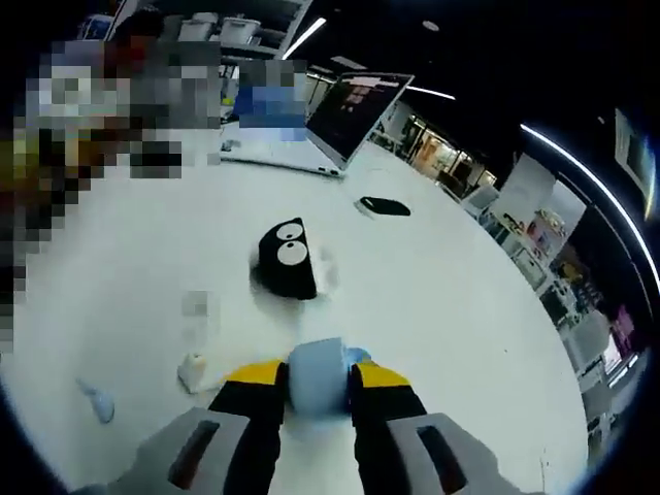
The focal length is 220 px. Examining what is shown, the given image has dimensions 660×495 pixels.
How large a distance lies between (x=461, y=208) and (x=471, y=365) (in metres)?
0.838

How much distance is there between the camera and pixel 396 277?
23.4 centimetres

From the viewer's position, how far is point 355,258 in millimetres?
232

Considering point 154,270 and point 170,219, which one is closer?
point 154,270

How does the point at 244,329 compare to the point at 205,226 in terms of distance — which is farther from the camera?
the point at 205,226

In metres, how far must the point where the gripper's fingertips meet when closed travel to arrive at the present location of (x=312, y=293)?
0.041

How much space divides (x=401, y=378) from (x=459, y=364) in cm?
14.1

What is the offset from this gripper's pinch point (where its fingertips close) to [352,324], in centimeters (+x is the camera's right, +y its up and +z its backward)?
(1.3, 0.5, -3.9)

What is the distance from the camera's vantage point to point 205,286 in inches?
5.63

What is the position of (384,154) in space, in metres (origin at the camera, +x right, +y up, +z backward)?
(0.324, 0.558, -1.001)

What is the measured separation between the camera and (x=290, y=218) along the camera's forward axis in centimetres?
24.5

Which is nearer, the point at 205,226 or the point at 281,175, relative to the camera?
the point at 205,226

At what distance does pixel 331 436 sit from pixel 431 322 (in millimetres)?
155

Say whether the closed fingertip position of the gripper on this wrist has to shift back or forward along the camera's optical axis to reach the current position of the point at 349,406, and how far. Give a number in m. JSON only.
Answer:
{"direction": "back", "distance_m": 0.041}

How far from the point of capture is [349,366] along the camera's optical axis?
0.107 m

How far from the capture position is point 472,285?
0.301 meters

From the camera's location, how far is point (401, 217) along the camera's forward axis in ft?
1.239

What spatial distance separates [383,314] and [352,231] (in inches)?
4.78

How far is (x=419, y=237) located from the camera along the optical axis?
0.342m

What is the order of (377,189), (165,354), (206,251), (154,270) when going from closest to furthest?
(165,354) < (154,270) < (206,251) < (377,189)

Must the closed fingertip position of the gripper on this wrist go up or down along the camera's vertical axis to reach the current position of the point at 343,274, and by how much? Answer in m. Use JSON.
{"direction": "up", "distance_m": 0.042}

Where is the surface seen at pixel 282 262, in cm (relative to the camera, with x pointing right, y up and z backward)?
(-2.7, -0.1, -14.5)

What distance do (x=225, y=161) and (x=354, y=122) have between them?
268 mm

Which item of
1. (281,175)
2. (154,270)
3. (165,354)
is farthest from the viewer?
(281,175)

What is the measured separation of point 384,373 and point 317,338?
6.5 centimetres

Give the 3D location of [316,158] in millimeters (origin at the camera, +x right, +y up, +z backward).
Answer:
(-12, 212, -412)

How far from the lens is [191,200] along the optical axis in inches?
8.12
